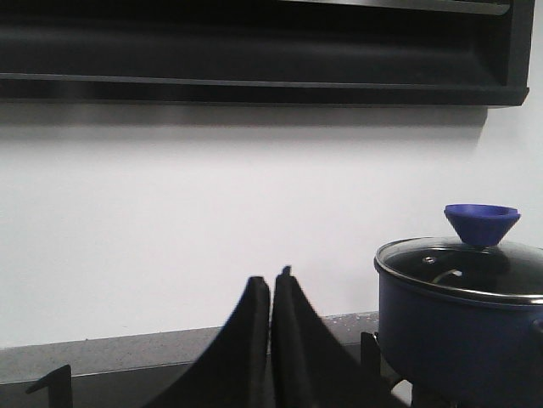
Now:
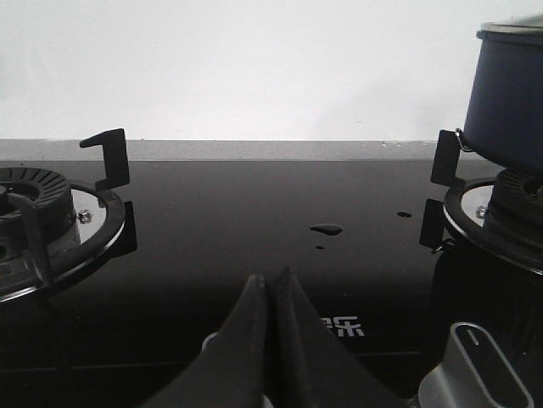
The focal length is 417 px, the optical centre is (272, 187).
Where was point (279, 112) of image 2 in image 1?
[222, 299]
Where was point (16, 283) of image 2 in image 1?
out of view
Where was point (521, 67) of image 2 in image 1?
[407, 304]
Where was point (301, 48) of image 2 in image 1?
[238, 243]
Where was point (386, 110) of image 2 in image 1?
[319, 288]
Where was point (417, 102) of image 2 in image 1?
[344, 279]
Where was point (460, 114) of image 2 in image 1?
hidden
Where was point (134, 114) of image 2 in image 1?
[79, 316]
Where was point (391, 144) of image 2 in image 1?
[327, 320]
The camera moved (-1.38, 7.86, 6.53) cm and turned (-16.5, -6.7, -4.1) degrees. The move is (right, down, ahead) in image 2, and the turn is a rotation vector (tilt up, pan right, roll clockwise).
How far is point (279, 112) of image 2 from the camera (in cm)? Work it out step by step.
Same point in image 1: (222, 299)
Lens distortion: small
Corrected for the turn = (222, 299) rotated by (16.5, 6.7, 4.1) degrees = (269, 174)
Disparity in y = 174 - 112 = 62 px
Pixels from centre = 174 - 187 = -13 px
Depth = (focal length * move down - pixels from centre * move ahead) / disparity = (417 * 7.86 - (-13) * 6.53) / 62 = (3277.62 - (-84.89)) / 62 = 3362.51 / 62 = 54.2 cm
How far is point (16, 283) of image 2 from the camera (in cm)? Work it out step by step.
Same point in image 1: out of view, so can't triangulate
Estimated depth ≈ 24.6 cm
